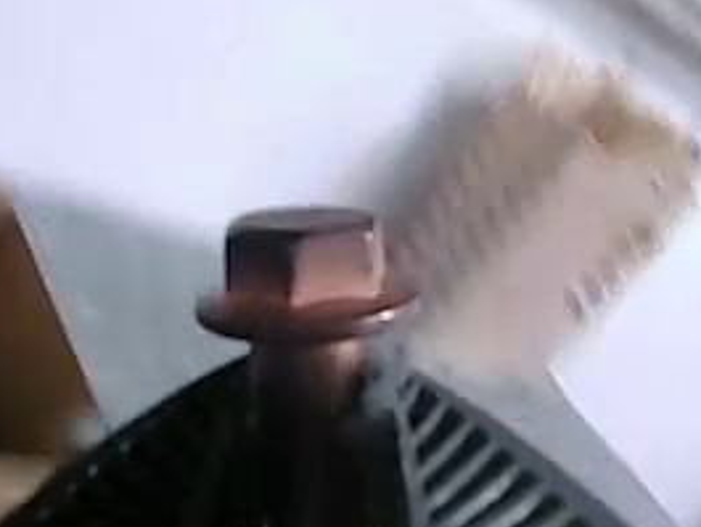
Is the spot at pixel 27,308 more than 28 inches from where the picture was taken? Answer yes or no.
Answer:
no
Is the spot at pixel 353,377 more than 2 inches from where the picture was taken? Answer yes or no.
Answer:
yes
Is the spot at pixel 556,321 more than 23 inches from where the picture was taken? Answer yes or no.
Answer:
yes
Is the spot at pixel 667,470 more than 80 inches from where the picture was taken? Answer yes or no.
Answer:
no
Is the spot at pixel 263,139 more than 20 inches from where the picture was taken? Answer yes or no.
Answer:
yes
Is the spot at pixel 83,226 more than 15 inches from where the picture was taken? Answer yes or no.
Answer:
yes
